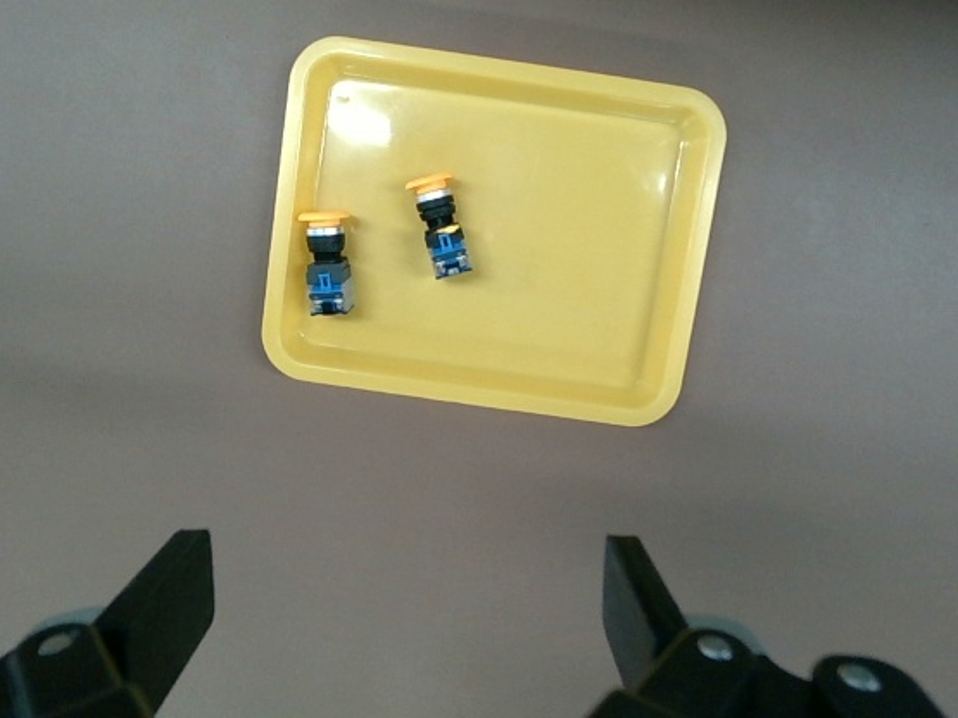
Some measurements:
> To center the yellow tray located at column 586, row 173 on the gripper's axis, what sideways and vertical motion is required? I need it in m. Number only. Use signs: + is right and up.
0.117, 0.122
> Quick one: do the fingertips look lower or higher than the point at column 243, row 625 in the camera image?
higher
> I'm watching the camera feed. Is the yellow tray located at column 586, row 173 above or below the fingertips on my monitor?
above
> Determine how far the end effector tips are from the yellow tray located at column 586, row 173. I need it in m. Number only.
0.424
